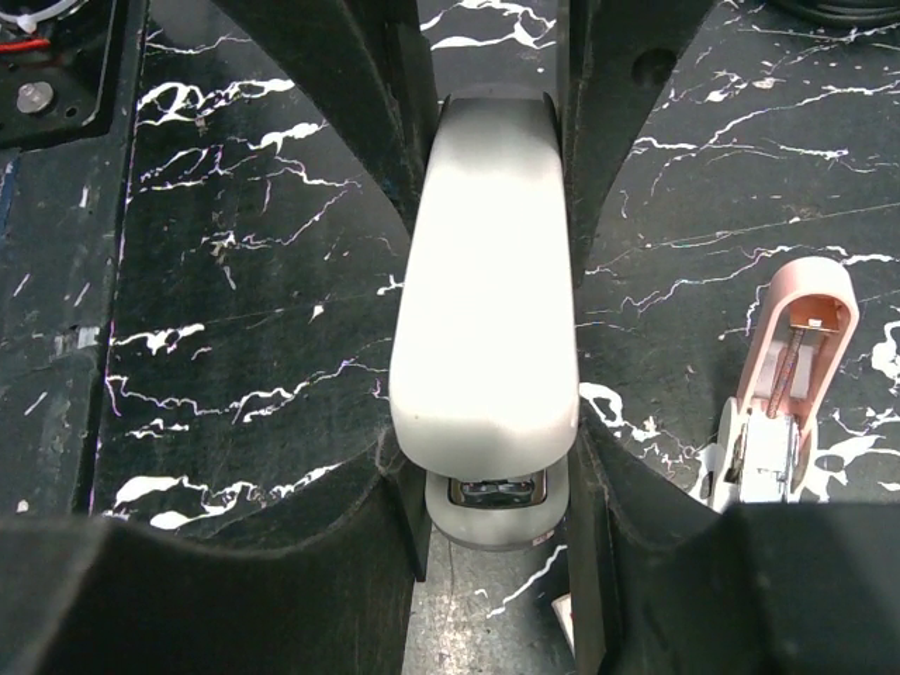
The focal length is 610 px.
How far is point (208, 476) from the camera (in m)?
0.24
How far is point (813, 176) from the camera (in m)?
0.25
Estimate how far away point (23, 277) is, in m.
0.29
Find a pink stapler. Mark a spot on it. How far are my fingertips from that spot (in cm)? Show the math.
Where the fingertips would meet: pixel (500, 416), depth ≈ 14.9 cm
Pink stapler: pixel (810, 308), depth ≈ 16.4 cm
Forward = object depth - fingertip depth = 16.4 - 14.9 = 1.5 cm
Right of the fingertips ≈ 8.3 cm
Down from the fingertips ≈ -2.7 cm
Total distance = √(forward² + right² + down²) = √(1.5² + 8.3² + (-2.7)²) = 8.9 cm
